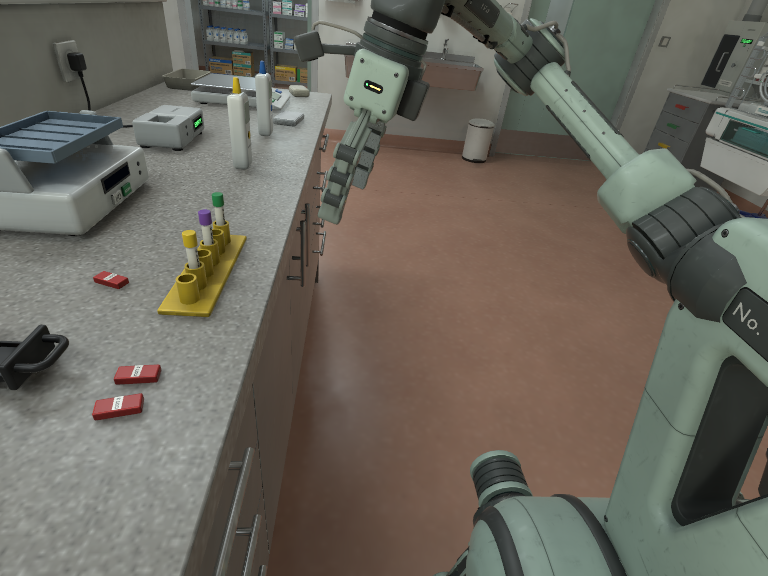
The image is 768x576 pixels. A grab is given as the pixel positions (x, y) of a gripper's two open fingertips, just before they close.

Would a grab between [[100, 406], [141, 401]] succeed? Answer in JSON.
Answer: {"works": false, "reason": "too_narrow"}

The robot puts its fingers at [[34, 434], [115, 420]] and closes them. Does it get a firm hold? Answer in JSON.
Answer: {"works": false, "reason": "finger_hits_object"}

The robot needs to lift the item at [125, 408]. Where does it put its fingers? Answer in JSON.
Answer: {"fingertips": [[116, 426], [122, 393]]}

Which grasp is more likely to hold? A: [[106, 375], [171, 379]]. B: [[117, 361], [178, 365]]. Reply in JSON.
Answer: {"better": "A", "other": "slips"}

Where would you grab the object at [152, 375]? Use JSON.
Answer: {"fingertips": [[133, 392], [144, 363]]}

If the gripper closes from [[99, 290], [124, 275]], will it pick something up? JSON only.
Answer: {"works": true}

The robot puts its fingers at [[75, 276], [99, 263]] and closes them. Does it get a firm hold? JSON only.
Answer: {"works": false, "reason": "misses"}

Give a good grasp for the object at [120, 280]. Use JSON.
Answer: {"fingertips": [[97, 291], [125, 273]]}

